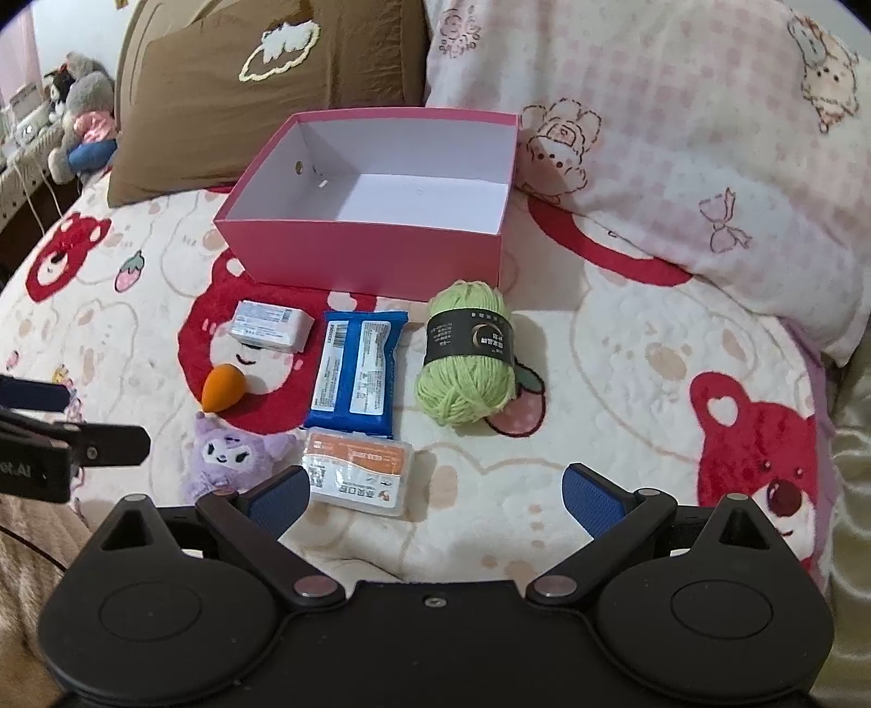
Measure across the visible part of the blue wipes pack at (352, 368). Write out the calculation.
Physical span ~ 6.9 cm
Edge pixels: (319, 364), (394, 374)
Span in pixels = sqrt((394 - 319)**2 + (374 - 364)**2) = 76 px
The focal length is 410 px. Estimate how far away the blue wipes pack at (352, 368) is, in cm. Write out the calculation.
Depth = focal length * physical span / span in pixels = 410 * 6.9 / 76 = 37.2 cm
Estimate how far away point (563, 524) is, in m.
0.290
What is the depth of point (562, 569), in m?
0.062
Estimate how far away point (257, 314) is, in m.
0.386
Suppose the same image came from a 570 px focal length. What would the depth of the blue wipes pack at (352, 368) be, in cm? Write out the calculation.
Depth = focal length * physical span / span in pixels = 570 * 6.9 / 76 = 51.8 cm
